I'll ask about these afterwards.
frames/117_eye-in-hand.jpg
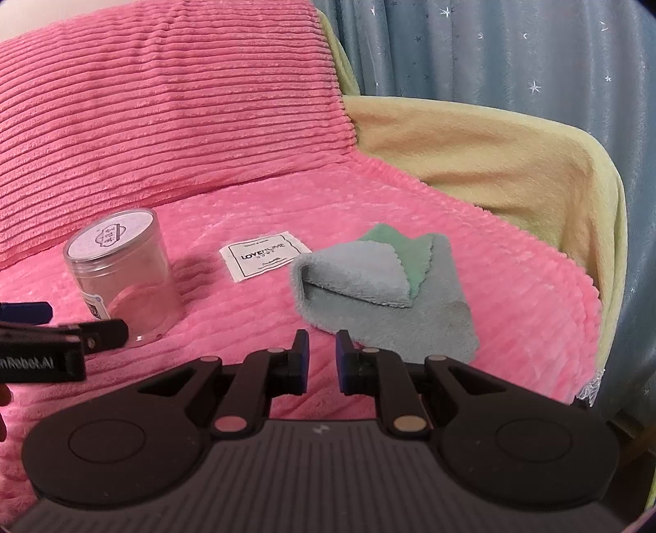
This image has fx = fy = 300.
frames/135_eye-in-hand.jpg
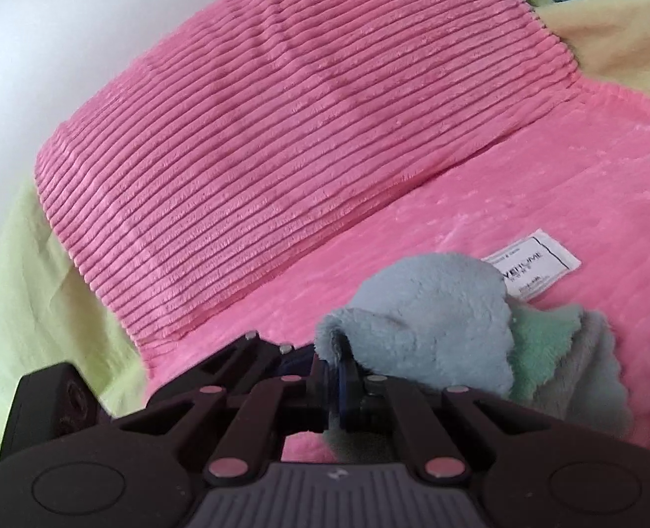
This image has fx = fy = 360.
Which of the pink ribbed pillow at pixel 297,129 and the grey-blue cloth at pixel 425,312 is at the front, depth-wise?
The grey-blue cloth.

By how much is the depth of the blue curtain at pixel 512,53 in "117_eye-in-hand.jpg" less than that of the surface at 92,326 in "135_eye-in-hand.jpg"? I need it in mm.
222 mm.

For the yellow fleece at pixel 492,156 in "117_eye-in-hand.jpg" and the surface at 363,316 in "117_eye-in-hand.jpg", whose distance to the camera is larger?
The yellow fleece at pixel 492,156 in "117_eye-in-hand.jpg".

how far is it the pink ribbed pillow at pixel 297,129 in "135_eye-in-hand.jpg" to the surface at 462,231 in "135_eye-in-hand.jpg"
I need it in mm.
270 mm.

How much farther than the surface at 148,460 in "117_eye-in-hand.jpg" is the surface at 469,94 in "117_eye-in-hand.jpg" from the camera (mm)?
488 mm.

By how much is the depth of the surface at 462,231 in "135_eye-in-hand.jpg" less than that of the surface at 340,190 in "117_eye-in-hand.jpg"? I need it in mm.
134 mm.

